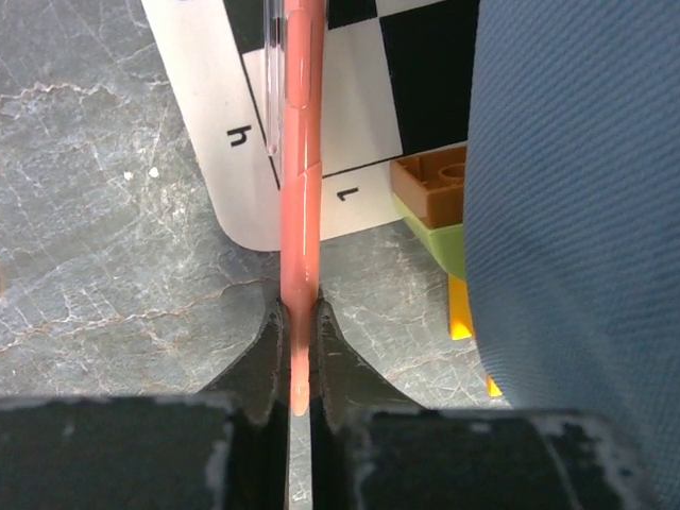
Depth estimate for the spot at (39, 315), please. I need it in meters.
About 0.138 meters from the camera.

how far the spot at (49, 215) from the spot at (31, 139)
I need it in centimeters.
Around 2.1 centimeters.

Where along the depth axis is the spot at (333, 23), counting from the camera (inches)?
The camera is 4.7 inches from the spot at (333, 23).

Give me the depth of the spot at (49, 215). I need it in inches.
The camera is 5.0 inches from the spot at (49, 215).

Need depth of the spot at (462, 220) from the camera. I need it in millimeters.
About 111 millimeters from the camera.

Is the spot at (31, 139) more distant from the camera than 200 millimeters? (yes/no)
No

